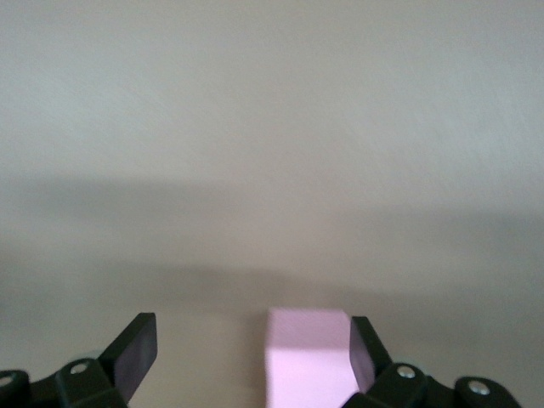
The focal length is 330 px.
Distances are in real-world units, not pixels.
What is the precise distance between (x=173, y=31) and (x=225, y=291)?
0.202 m

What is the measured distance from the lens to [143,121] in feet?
0.825

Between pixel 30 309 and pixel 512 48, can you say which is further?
pixel 30 309

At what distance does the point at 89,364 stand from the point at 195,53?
0.703ft

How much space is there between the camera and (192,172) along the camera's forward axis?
25.5 centimetres

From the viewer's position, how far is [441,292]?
10.16 inches

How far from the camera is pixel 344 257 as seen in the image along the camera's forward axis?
25.8 cm

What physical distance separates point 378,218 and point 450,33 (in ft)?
0.462

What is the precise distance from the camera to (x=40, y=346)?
0.282 meters

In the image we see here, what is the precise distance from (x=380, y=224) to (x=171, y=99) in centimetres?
18.6

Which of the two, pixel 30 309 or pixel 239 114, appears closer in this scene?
pixel 239 114

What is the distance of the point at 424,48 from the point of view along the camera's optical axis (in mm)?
234

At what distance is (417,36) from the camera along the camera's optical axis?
0.233m

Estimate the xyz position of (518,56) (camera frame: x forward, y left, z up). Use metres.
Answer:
(0.232, -0.172, 0.107)

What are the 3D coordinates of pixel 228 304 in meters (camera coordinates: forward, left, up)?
(0.268, 0.038, -0.079)

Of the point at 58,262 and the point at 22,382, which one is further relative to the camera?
the point at 58,262

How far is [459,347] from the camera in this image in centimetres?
26.4

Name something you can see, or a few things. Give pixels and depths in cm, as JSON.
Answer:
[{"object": "pink block", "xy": [308, 358], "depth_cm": 20.6}]
